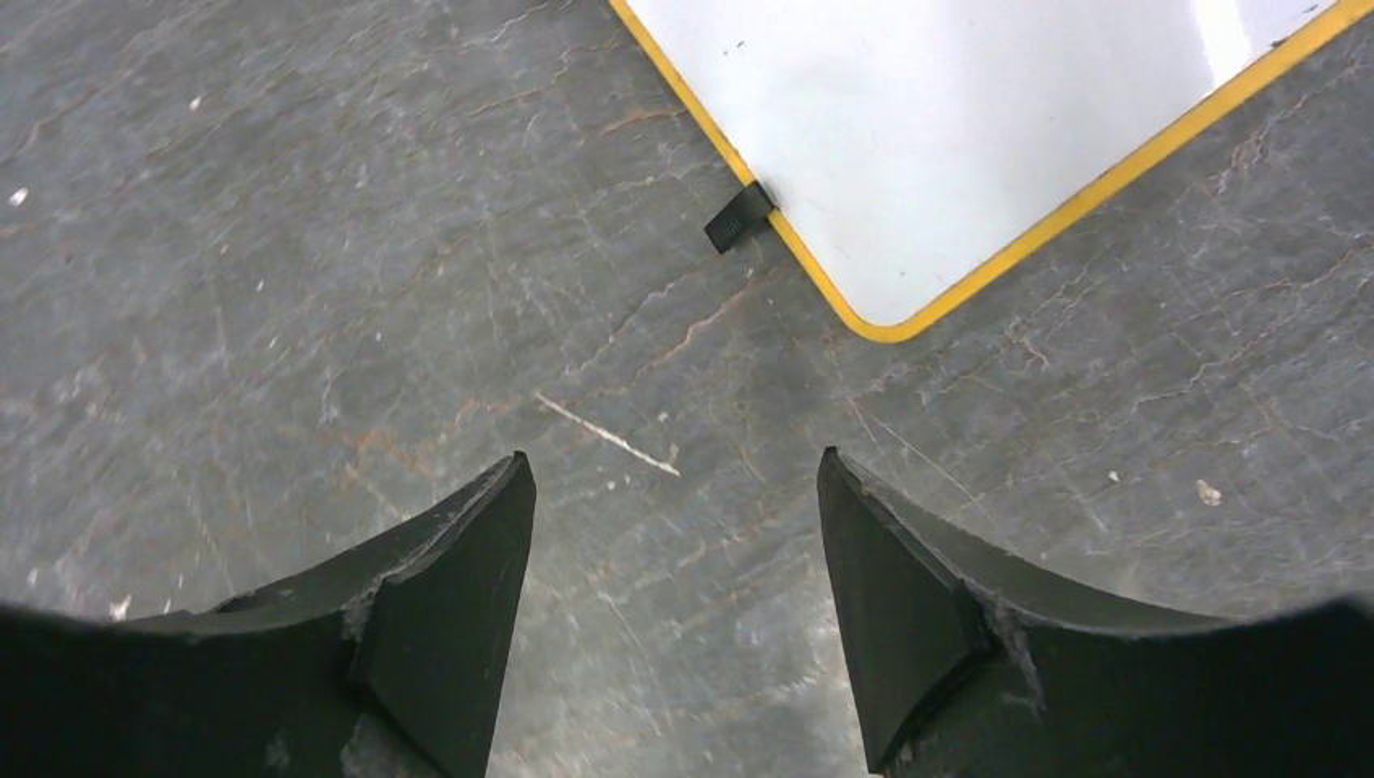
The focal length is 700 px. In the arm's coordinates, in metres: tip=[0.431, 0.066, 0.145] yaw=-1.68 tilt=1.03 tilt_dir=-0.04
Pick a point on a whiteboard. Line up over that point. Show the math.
Whiteboard: pixel (971, 130)
Going straight down, the gripper lands at: (717, 478)
Error right in the picture ≈ 0.082 m
Error up in the picture ≈ 0.102 m
Picture right, in the arm's axes = (cos(yaw), sin(yaw)) = (cos(-1.68), sin(-1.68)) = (-0.109, -0.994)
Picture up, in the arm's axes = (-sin(yaw), cos(yaw)) = (0.994, -0.109)
Move = error right × picture right + error up × picture up = 0.082 × (-0.109, -0.994) + 0.102 × (0.994, -0.109) = (0.092, -0.093) m
Target = tip + move = (0.431, 0.066) + (0.092, -0.093) = (0.523, -0.027) m
Length of the move = √(0.092² + (-0.093)²) = 0.131 m
Lined up before moving (within 0.02 m)? 0.131 ≥ 0.02, so no
